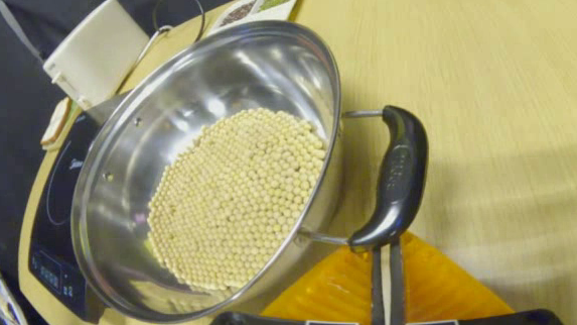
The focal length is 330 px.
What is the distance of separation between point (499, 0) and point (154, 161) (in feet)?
1.343

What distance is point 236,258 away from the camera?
9.03 inches

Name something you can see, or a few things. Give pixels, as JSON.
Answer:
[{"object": "induction cooktop", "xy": [53, 212]}]

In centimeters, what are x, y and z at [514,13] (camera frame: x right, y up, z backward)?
(20.5, 15.5, -21.8)

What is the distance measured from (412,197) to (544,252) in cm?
9.5

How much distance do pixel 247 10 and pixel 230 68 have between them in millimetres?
246

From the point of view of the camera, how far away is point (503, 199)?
0.154 meters

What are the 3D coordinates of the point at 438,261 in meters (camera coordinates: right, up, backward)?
(0.054, -0.045, -0.110)

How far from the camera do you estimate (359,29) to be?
0.321 m

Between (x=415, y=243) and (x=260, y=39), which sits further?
(x=260, y=39)

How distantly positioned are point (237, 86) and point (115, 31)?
490 millimetres

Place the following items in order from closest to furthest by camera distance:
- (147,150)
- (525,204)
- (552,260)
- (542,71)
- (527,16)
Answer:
(552,260), (525,204), (542,71), (527,16), (147,150)

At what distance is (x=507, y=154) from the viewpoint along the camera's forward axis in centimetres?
16.6

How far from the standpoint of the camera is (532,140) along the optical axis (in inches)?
6.28

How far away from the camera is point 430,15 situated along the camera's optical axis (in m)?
0.275

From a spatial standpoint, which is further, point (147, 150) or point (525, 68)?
point (147, 150)

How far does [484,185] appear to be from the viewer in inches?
6.53

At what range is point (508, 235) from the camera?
0.469 ft
